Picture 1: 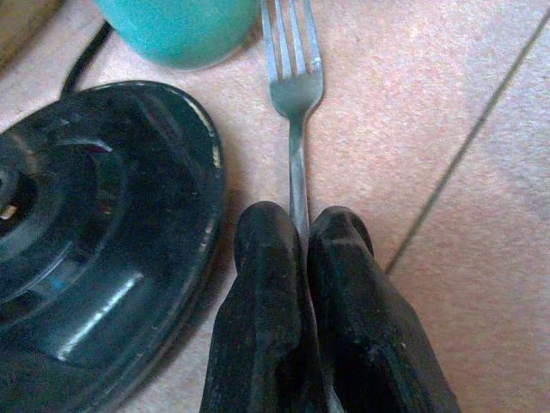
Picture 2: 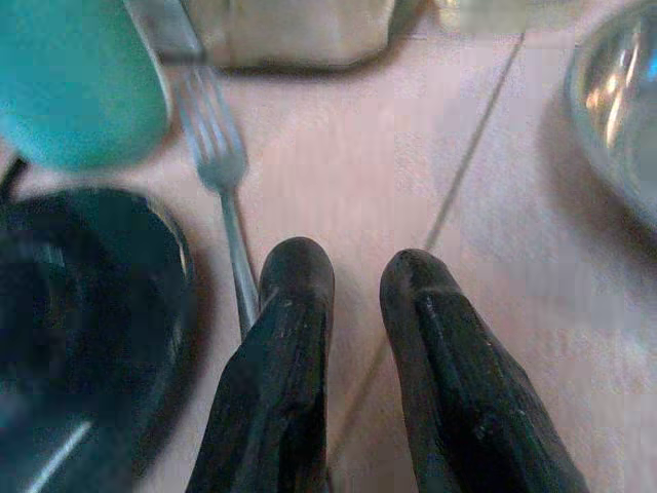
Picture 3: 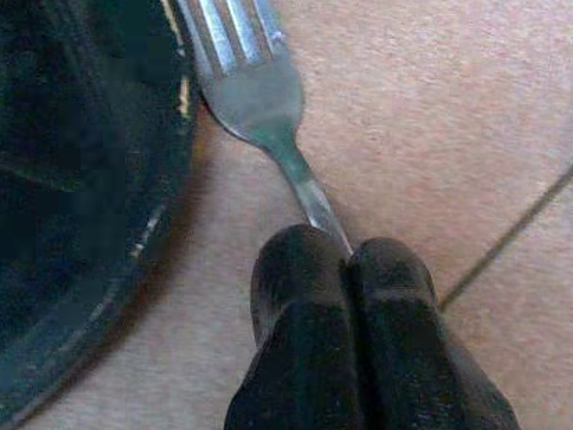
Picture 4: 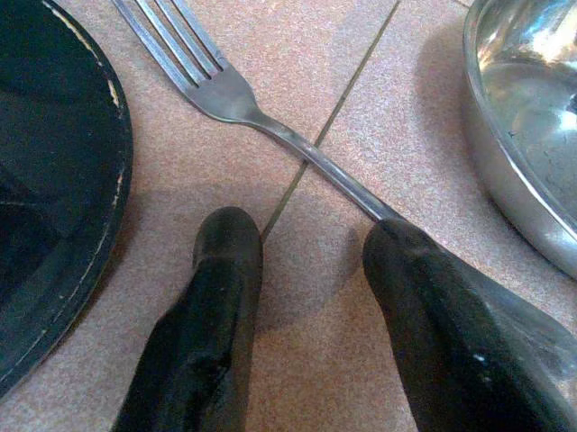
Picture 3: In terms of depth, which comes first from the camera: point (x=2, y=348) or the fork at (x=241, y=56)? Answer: Point (x=2, y=348).
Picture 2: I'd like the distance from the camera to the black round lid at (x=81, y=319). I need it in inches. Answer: Approx. 5.0 in.
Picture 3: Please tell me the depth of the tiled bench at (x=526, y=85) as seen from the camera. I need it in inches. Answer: Approx. 5.3 in.
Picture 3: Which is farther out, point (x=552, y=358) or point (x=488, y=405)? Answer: Point (x=552, y=358).
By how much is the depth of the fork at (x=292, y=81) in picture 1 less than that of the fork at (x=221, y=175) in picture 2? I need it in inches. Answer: 1.3 in.
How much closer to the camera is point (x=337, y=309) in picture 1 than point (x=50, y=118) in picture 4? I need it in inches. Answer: 1.5 in.
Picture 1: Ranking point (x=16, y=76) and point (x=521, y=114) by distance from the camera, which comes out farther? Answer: Point (x=16, y=76).
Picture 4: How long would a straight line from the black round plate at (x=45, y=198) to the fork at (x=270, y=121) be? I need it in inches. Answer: Approx. 2.8 in.
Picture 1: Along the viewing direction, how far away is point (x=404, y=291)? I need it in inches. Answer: Approx. 3.7 in.
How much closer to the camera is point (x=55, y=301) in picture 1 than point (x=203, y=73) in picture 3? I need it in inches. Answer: 0.9 in.
